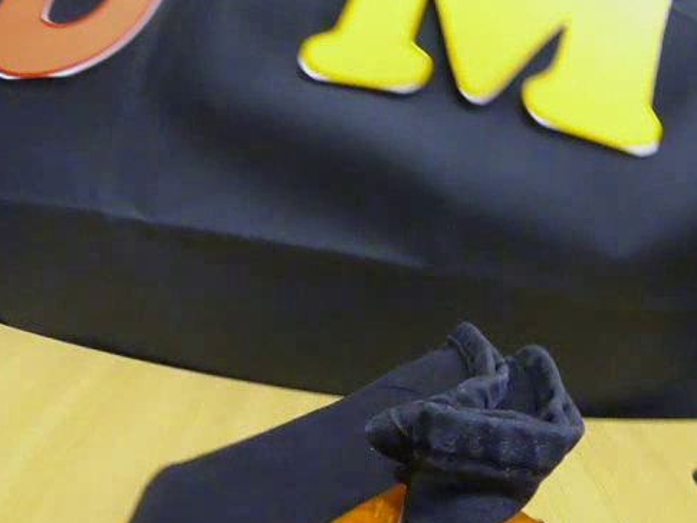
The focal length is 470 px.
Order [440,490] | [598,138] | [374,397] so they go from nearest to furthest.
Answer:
[440,490], [374,397], [598,138]

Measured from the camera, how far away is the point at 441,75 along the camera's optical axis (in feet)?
1.22

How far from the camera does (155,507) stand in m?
0.25

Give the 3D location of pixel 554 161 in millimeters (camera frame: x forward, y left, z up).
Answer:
(381, -181, 108)

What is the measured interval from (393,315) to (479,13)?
0.33 m

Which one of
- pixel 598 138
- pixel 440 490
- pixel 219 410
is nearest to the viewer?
pixel 440 490

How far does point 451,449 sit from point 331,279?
0.32 m

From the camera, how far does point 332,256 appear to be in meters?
0.41

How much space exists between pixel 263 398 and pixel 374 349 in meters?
0.13

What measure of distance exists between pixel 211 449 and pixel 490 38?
0.48 metres

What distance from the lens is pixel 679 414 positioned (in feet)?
1.46

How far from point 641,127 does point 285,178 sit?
0.34 meters

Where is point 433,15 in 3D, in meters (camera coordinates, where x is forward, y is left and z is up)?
(0.359, -0.061, 0.256)

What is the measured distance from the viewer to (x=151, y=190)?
15.97 inches

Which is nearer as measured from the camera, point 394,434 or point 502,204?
point 394,434

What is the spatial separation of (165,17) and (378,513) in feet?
1.59

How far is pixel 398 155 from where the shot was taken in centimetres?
38.9

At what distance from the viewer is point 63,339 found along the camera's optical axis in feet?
1.53

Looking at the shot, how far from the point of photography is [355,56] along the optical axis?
1.220 feet

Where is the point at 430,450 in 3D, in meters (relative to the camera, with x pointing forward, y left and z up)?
(0.111, -0.020, -0.057)

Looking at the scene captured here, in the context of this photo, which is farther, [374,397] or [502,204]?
[502,204]

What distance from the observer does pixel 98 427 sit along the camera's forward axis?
1.147 ft
